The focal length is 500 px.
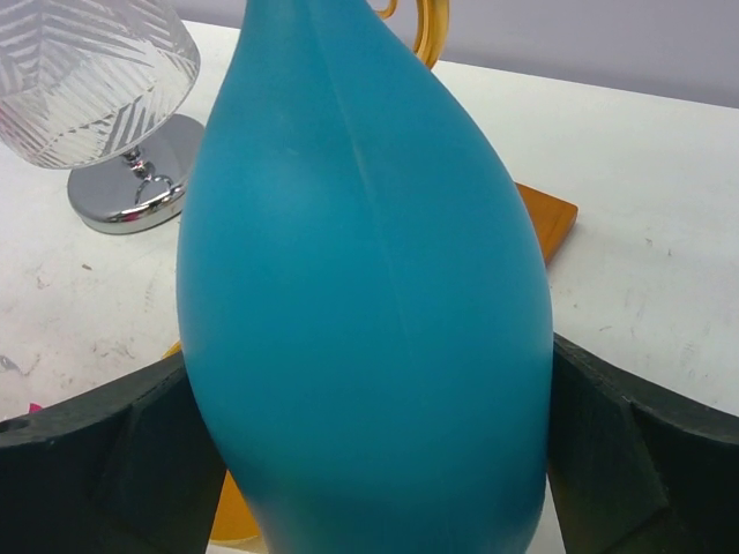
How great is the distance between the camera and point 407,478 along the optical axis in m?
0.09

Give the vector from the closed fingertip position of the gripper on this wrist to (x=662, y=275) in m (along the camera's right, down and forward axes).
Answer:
(0.203, -0.019, 0.194)

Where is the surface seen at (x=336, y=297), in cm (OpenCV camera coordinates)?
(-0.5, 0.3, 8.0)

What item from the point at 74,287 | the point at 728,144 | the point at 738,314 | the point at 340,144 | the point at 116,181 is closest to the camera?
the point at 340,144

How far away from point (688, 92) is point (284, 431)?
50.4 centimetres

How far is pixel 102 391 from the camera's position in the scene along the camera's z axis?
9.6 centimetres

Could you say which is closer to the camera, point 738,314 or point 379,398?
point 379,398

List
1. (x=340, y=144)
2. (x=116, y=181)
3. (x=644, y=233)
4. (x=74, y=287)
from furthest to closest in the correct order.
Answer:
(x=116, y=181) > (x=74, y=287) > (x=644, y=233) > (x=340, y=144)

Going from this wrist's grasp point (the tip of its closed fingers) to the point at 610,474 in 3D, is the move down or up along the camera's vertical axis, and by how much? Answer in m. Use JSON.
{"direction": "down", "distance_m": 0.019}

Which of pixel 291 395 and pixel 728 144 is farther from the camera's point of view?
pixel 728 144

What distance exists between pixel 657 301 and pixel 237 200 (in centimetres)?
33.5

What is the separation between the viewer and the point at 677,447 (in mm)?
69

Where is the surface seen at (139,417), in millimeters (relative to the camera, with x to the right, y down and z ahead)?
(-39, 24, 88)

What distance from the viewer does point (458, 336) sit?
0.271ft

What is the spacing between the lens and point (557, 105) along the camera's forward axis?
45.9 centimetres

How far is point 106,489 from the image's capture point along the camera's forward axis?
0.08 meters

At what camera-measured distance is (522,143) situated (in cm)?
44.0

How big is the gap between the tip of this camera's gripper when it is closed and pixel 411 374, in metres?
0.07

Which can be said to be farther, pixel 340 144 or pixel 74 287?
pixel 74 287

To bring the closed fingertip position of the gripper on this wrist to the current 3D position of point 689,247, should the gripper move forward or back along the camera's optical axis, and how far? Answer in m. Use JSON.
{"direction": "forward", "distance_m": 0.202}

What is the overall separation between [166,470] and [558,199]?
1.120 ft

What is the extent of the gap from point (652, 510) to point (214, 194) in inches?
3.43

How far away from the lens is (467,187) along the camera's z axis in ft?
0.28

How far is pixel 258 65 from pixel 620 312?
1.059 ft

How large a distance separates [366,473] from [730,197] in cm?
40.7

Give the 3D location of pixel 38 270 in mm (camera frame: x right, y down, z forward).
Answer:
(-299, -6, 467)

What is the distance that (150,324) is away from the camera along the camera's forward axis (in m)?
0.41
